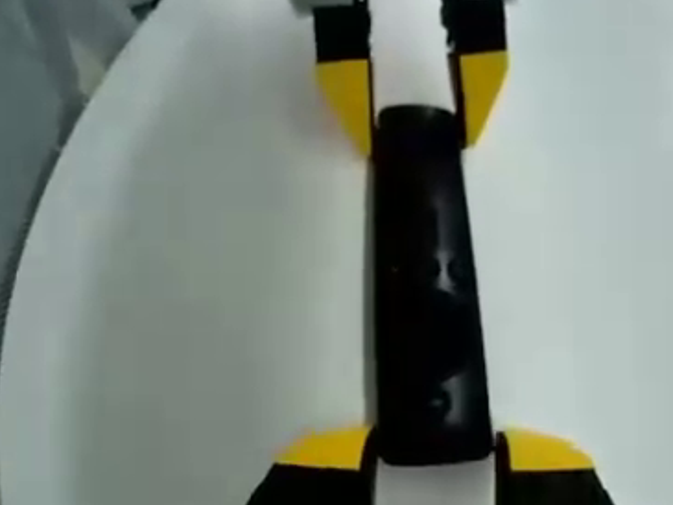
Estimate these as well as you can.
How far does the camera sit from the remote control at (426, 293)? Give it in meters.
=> about 0.126 m
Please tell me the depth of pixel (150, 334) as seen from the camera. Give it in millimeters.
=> about 156 mm
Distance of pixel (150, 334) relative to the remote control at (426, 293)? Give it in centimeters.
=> about 11.9 cm
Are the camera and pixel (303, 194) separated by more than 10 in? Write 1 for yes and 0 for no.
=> 0
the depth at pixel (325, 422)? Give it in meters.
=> about 0.136 m
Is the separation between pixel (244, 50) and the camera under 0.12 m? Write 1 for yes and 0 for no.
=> 0
